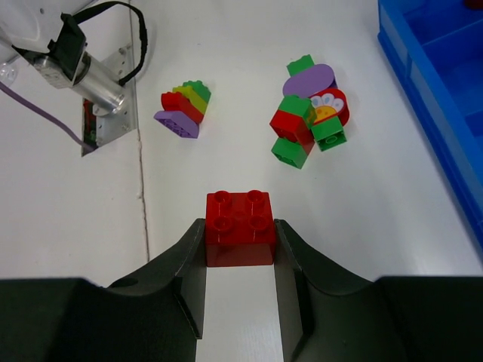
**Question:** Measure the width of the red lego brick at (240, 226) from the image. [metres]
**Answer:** ~0.031 m

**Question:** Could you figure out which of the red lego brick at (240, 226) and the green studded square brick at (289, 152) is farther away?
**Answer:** the green studded square brick

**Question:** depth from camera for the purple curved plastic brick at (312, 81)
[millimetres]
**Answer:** ~350 mm

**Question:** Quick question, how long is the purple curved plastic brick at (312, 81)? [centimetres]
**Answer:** ~6.1 cm

